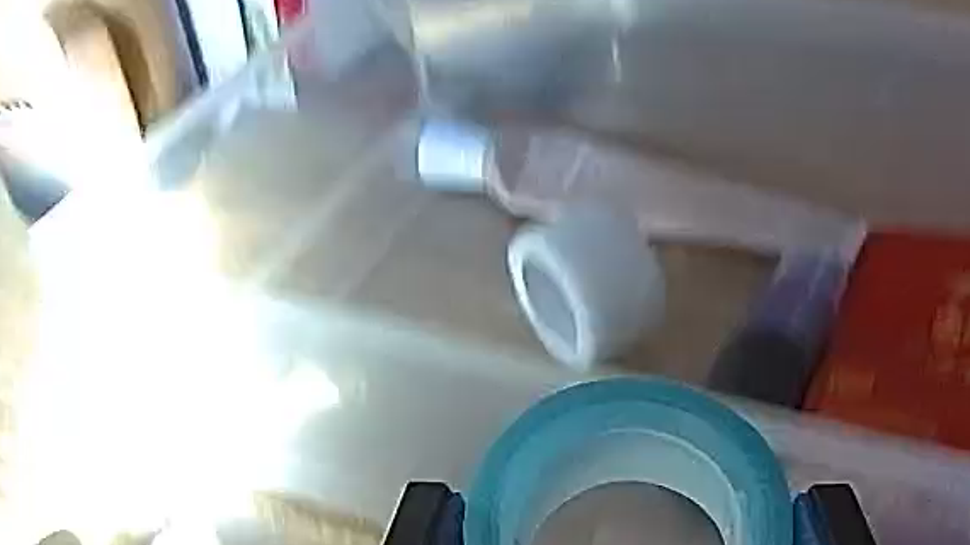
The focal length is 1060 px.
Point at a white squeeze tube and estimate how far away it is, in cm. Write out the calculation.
Location: (538, 169)
Opposite edges: (416, 151), (865, 230)
Span in the image = sqrt((865 - 416)^2 + (230 - 151)^2) = 456 px
Real span ≈ 14.5 cm
Depth = focal length * real span / span in the image = 1060 * 14.5 / 456 = 33.7 cm
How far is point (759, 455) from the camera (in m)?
0.124
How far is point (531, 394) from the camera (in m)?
0.178
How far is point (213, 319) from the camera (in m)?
0.206
